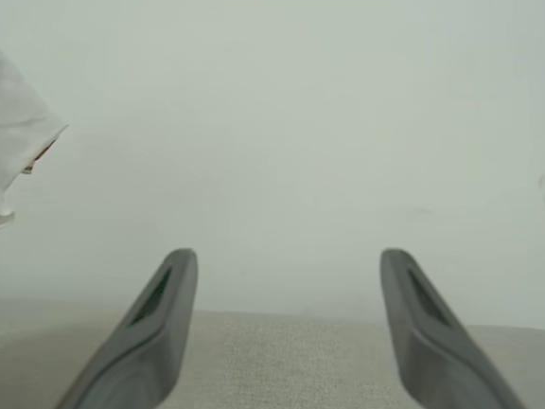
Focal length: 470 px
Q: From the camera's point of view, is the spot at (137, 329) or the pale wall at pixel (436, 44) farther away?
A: I think the pale wall at pixel (436, 44).
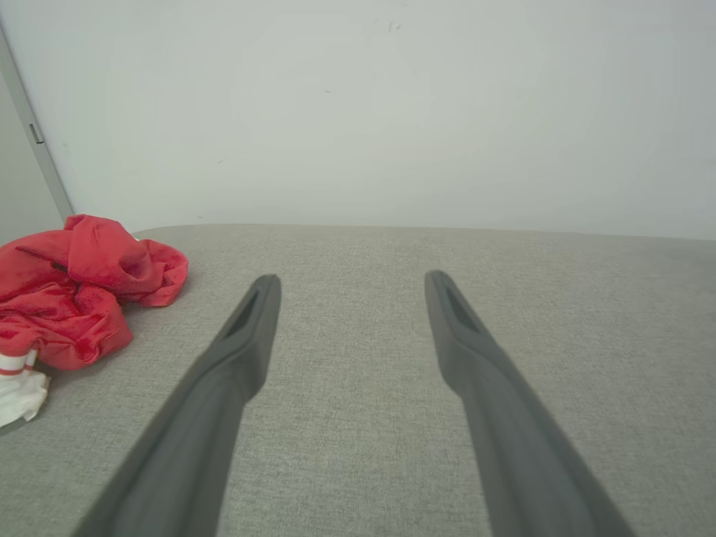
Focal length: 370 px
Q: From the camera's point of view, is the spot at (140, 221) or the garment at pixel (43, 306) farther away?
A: I think the spot at (140, 221).
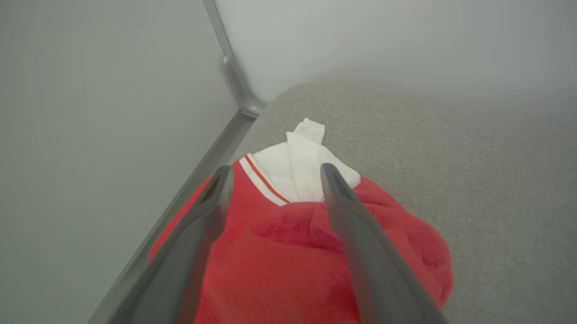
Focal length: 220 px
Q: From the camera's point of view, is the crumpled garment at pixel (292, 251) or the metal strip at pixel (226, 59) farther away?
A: I think the metal strip.
